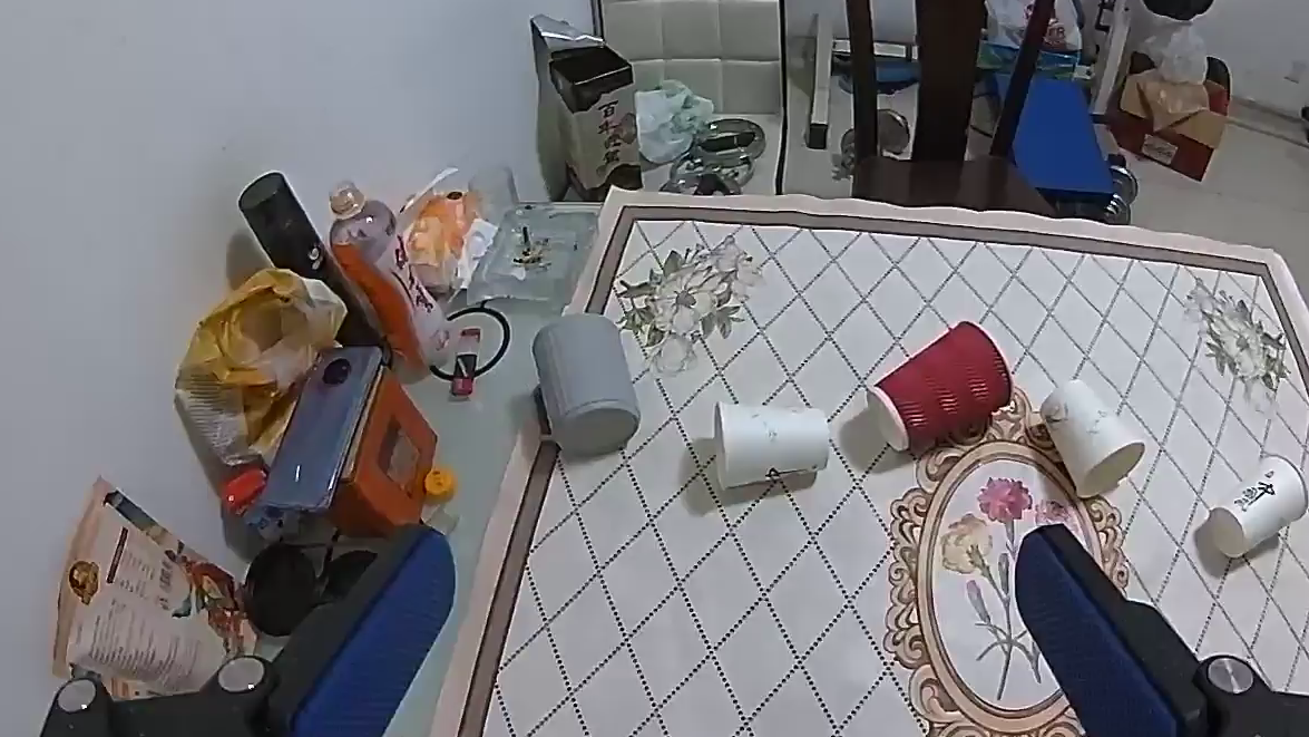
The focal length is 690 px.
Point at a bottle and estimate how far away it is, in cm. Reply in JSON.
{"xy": [369, 249], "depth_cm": 55.0}
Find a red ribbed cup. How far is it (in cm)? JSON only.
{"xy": [933, 399], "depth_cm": 55.0}
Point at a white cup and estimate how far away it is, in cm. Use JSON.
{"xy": [1100, 449], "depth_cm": 50.3}
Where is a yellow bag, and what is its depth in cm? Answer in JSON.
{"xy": [245, 364], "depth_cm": 48.2}
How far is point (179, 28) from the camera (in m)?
0.396
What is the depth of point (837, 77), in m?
2.369
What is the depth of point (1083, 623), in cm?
8.6
